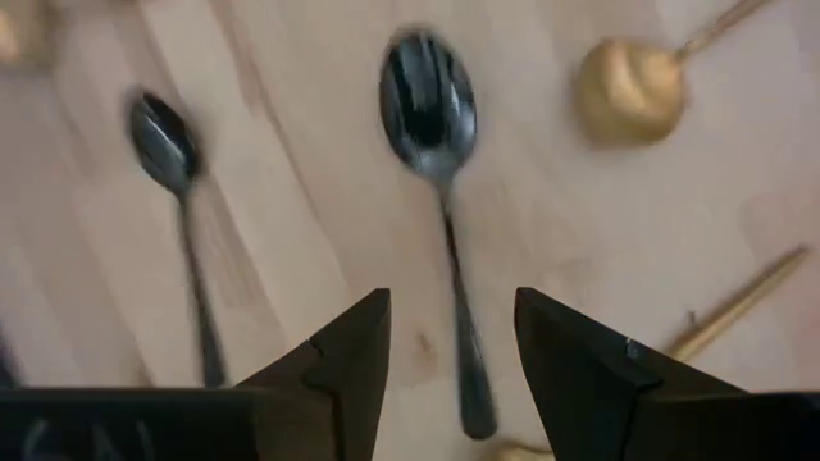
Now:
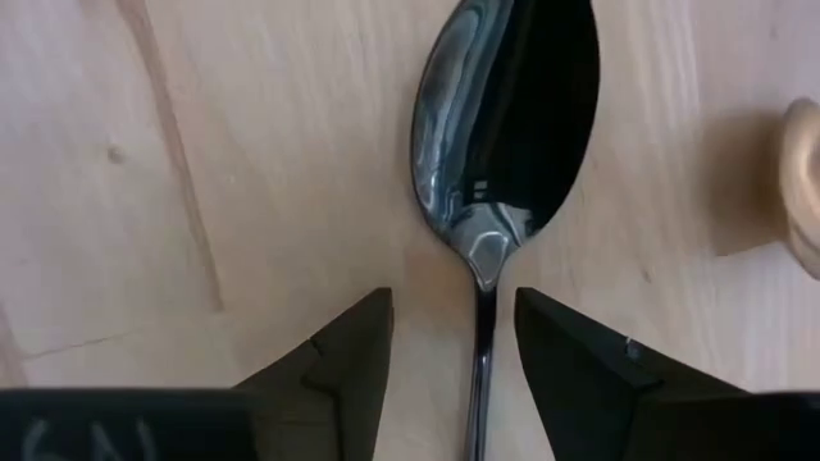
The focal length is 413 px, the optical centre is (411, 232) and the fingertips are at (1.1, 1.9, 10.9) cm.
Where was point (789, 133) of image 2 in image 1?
[607, 59]
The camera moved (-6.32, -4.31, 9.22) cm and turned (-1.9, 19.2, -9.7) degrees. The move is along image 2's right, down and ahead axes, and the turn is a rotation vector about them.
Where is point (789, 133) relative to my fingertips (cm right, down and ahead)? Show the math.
Match in image 1: (607, 59)
Lens distortion: small
Corrected for the turn = (607, 59) rotated by (1.9, -19.2, 9.7) degrees = (482, 83)
Disparity in x = 482 - 789 = -307 px
Pixels from centre = 482 - 411 = 71 px
Depth = (focal length * move right - pixels from centre * move ahead) / disparity = (413 * (-6.32) - 71 * 9.22) / (-307) = (-2610.16 - 654.62) / (-307) = -3264.78 / (-307) = 10.6 cm
Right of the camera: about 9.9 cm
Down from the camera: about -2.6 cm
From the fingertips = (right, down, depth) - fingertips = (9.9, -2.6, 10.6) - (1.1, 1.9, 10.9) = (8.8, -4.5, -0.3) cm
Is that point where the fingertips would close? no
